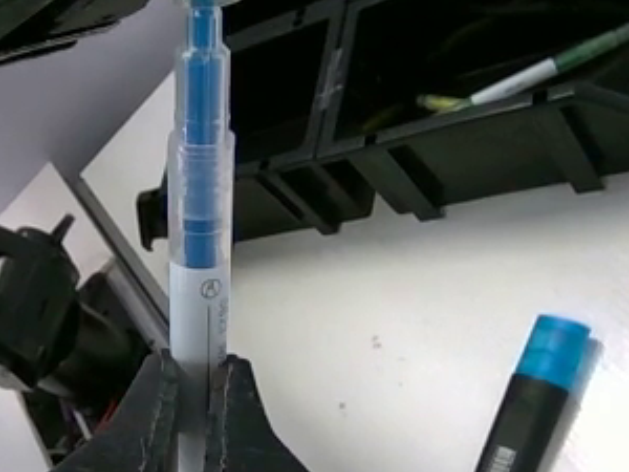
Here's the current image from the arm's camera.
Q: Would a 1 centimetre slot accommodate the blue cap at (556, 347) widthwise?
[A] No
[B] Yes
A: [A] No
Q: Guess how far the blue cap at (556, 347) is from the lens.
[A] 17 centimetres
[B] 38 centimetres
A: [B] 38 centimetres
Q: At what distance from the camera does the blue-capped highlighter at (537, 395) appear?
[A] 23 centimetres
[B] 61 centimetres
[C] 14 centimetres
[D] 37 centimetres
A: [D] 37 centimetres
